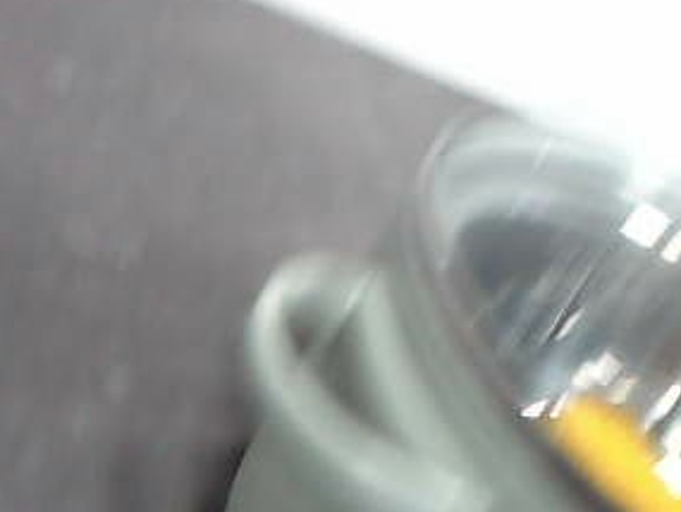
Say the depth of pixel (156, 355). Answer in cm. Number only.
41.1

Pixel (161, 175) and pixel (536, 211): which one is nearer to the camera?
pixel (536, 211)

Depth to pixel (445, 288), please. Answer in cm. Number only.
23.2

